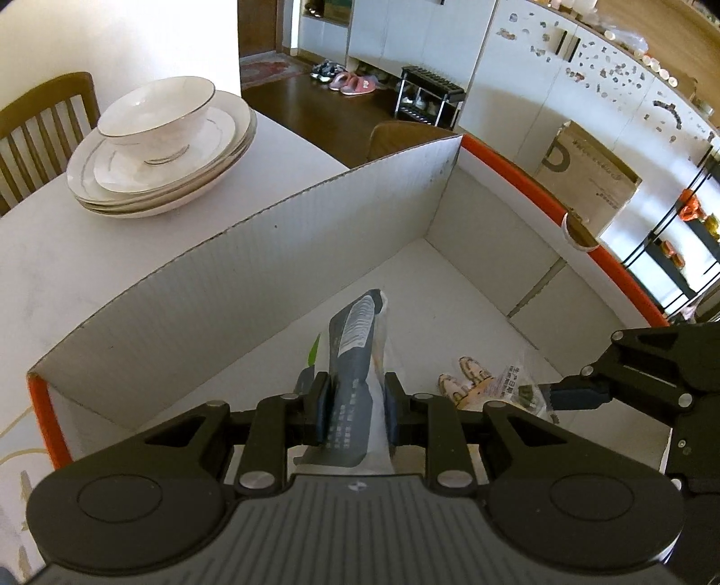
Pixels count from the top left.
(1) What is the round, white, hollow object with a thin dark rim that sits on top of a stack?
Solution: It is a bowl.
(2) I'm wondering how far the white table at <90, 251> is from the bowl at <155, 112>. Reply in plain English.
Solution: approx 14.5 centimetres
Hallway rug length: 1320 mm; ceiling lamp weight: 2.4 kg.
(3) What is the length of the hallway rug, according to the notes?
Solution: The hallway rug is 1320 mm long.
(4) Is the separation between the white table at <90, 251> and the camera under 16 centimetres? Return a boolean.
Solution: False
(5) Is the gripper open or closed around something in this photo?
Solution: The gripper's jaws are slightly open, with a grey and white packet between them.
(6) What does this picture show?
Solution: A black gripper reaches into an open white cardboard box with orange-red edges that holds a few packaged items, with dishes on a white table beside it and cabinets and shoes in the background.
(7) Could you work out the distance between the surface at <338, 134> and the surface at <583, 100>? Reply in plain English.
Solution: About 130.3 centimetres apart.
